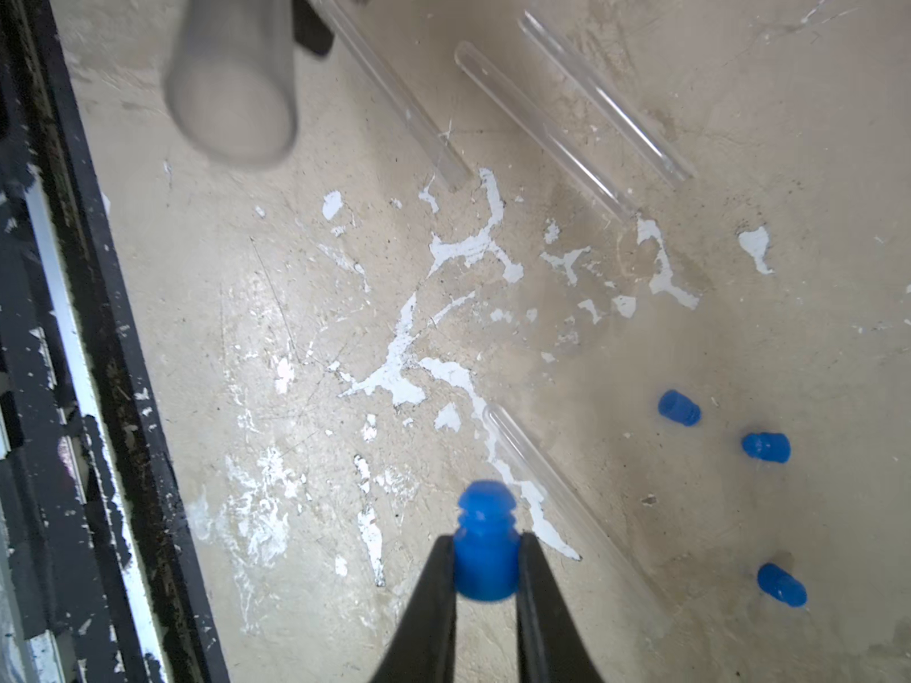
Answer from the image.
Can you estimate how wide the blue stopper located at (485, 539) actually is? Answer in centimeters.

Side to side, the width of the blue stopper located at (485, 539) is about 1.5cm.

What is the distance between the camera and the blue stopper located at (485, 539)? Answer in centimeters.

The range from the camera to the blue stopper located at (485, 539) is 8.4cm.

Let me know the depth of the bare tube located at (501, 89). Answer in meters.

The distance from the camera to the bare tube located at (501, 89) is 0.252m.

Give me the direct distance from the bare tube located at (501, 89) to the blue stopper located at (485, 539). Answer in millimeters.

Between the bare tube located at (501, 89) and the blue stopper located at (485, 539), the distance is 257mm.

